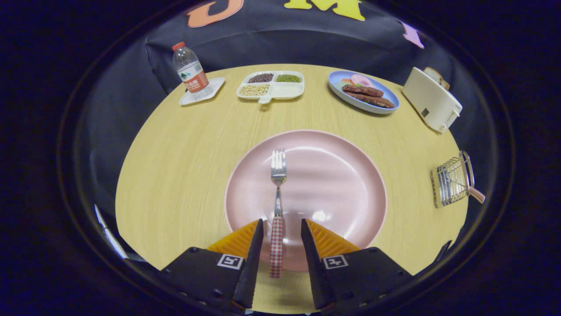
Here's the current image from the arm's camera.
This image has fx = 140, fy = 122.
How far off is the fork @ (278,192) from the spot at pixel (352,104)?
264 mm.
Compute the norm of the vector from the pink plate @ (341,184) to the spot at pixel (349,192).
18 mm.
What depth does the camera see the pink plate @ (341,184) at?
183 mm.
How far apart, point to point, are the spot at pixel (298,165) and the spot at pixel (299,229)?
100 mm.
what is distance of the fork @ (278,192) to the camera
176 mm.
